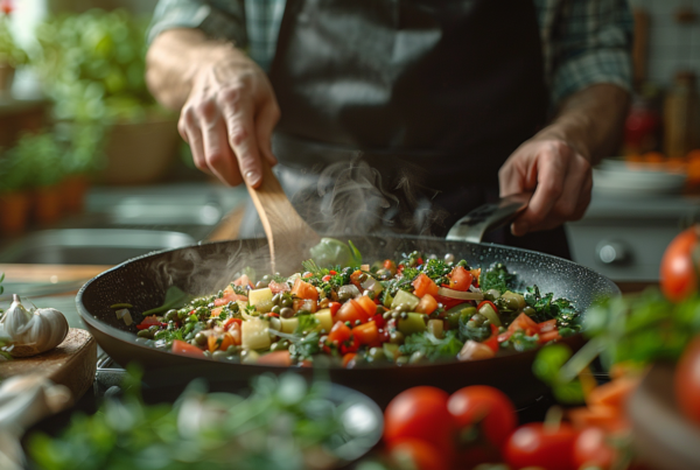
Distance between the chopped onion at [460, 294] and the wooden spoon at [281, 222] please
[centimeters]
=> 15.6 cm
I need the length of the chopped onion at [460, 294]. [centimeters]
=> 2.8 cm
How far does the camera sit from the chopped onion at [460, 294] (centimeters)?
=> 62.8 cm
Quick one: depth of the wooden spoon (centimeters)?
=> 72.1 cm
